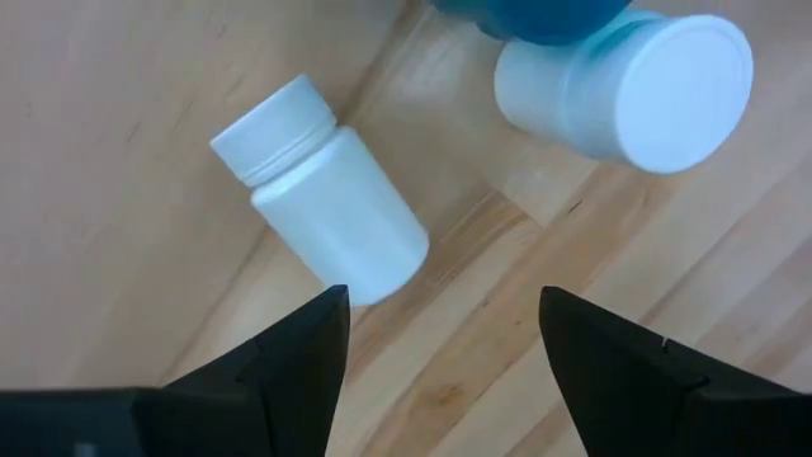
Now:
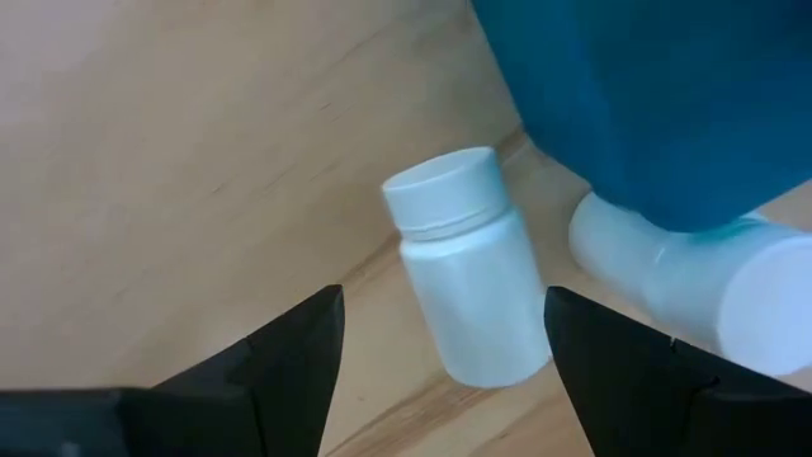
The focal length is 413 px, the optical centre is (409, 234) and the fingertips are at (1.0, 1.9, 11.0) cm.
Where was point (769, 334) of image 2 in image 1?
[673, 130]
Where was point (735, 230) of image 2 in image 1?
[626, 33]
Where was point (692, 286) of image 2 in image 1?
[594, 100]
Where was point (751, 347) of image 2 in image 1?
[657, 150]
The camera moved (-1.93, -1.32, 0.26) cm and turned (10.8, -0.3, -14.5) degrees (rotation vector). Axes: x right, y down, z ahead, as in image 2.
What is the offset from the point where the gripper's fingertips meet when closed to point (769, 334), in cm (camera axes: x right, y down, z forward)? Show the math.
Match in image 1: (673, 130)
Lens distortion: small
Corrected for the turn = (673, 130) rotated by (-10.8, 0.3, 14.5) degrees = (680, 277)
Shift in x = 680 - 769 = -89 px
Pixels from centre = 680 - 409 = 271 px
Depth = (focal length × move right - pixels from centre × move ahead) / shift = (413 × (-1.93) - 271 × 0.26) / (-89) = (-797.09 - 70.46) / (-89) = -867.55 / (-89) = 9.7 cm
Right of the camera = (x - centre x) × depth / focal length = (769 - 409) × 9.7 / 413 = 8.5 cm
Down from the camera = (y - centre y) × depth / focal length = (334 - 234) × 9.7 / 413 = 2.3 cm
From the fingertips = (right, down, depth) - fingertips = (8.5, 2.3, 9.7) - (1.0, 1.9, 11.0) = (7.5, 0.4, -1.3) cm
If I closed now, would that point be between the fingertips? no
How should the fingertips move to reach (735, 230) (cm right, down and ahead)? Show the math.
Match in image 1: (626, 33)
Lens distortion: small
Corrected for the turn = (626, 33) rotated by (-10.8, 0.3, 14.5) degrees = (648, 177)
Shift in x = 648 - 735 = -87 px
Pixels from centre = 648 - 409 = 239 px
Depth = (focal length × move right - pixels from centre × move ahead) / shift = (413 × (-1.93) - 239 × 0.26) / (-87) = (-797.09 - 62.14) / (-87) = -859.23 / (-87) = 9.9 cm
Right of the camera = (x - centre x) × depth / focal length = (735 - 409) × 9.9 / 413 = 7.8 cm
Down from the camera = (y - centre y) × depth / focal length = (230 - 234) × 9.9 / 413 = -0.1 cm
From the fingertips = (right, down, depth) - fingertips = (7.8, -0.1, 9.9) - (1.0, 1.9, 11.0) = (6.8, -2.0, -1.1) cm
If I closed now, would that point be between the fingertips? no
